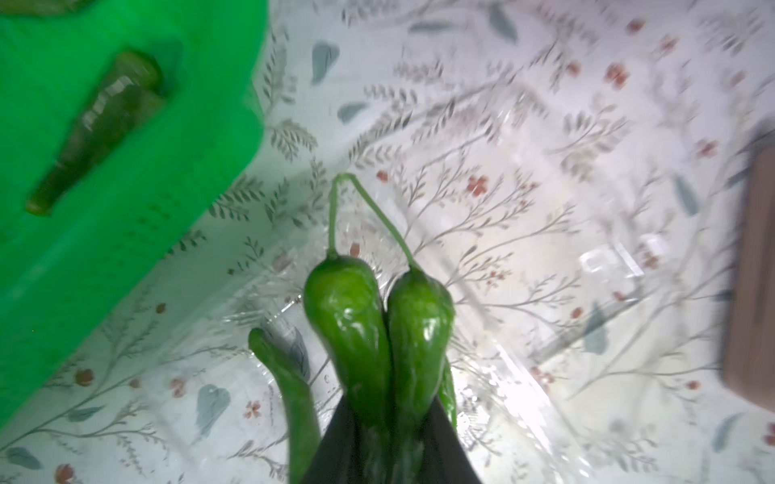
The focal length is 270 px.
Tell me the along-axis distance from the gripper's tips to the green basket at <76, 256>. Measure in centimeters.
1.2
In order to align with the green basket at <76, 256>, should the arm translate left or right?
left
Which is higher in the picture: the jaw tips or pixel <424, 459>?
the jaw tips
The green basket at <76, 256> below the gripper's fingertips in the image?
no
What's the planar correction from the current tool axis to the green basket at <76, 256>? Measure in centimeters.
9.8 left, 4.6 up
